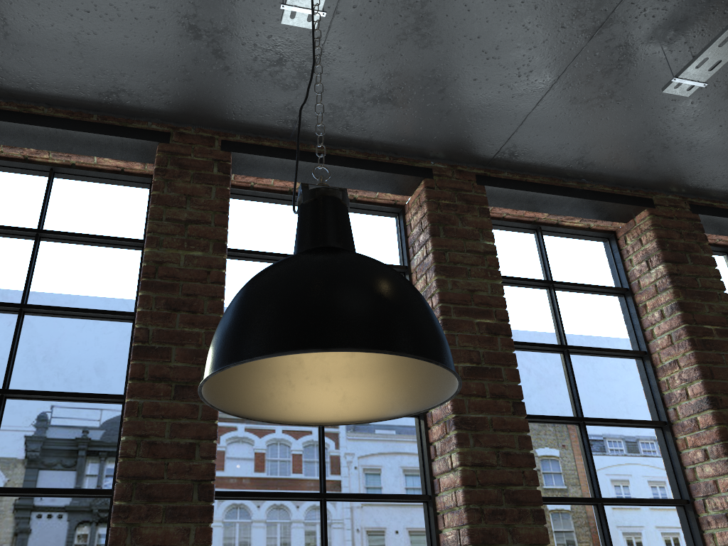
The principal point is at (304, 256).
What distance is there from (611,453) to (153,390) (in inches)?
80.4

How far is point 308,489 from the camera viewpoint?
2422mm

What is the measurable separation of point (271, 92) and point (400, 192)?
0.83 m

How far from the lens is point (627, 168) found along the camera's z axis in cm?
308

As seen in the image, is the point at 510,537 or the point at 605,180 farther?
the point at 605,180

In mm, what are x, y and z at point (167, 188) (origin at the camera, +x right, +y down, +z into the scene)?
(-563, -279, 2570)

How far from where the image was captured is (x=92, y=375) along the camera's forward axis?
7.97 feet

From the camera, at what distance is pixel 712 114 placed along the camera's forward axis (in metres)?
2.73

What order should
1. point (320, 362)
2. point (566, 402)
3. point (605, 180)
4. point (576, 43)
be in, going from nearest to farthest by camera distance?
point (320, 362) < point (576, 43) < point (566, 402) < point (605, 180)

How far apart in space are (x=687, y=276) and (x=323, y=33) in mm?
2135

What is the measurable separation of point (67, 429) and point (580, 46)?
2.40 meters

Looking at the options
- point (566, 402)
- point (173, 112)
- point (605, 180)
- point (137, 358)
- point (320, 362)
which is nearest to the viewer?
point (320, 362)

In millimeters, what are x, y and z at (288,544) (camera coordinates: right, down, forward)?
(-57, 1061, 2313)

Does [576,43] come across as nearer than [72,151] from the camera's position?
Yes

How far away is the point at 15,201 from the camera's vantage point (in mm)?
2696

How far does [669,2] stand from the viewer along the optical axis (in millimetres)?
2210

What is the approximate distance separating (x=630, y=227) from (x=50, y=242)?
9.35 feet

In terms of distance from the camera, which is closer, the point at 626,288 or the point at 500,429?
the point at 500,429

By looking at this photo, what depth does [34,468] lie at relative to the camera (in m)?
2.23

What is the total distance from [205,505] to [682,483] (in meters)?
2.15

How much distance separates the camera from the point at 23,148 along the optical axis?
106 inches

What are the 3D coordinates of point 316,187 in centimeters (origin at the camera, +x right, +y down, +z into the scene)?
(3, -17, 151)

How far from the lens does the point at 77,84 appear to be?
252cm
